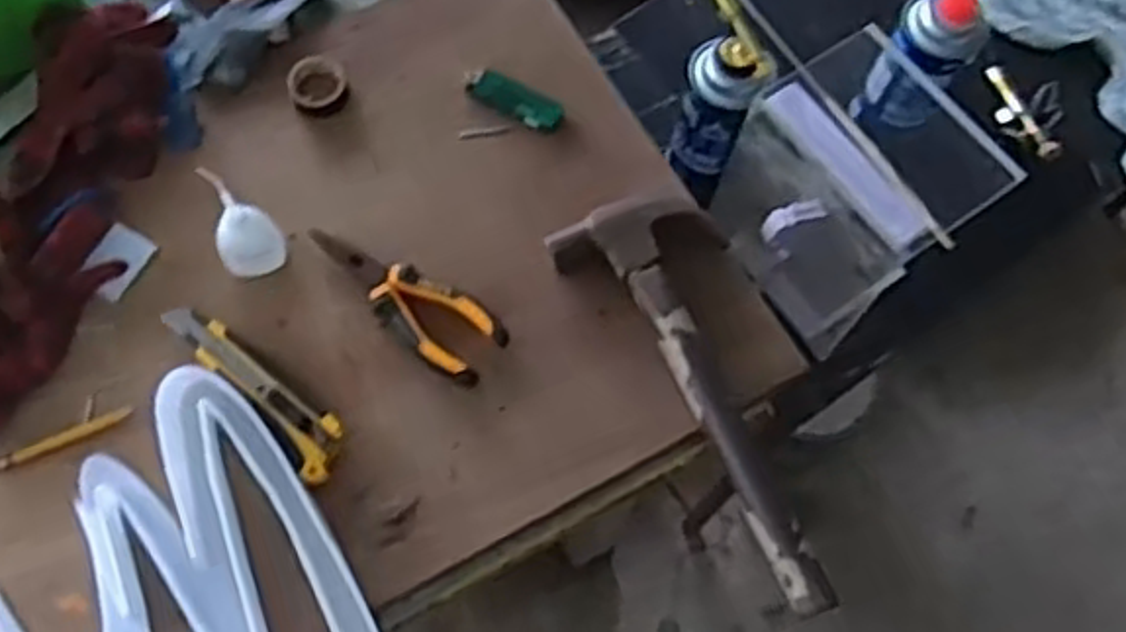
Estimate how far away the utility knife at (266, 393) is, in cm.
76.8
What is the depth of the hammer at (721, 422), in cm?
73.8
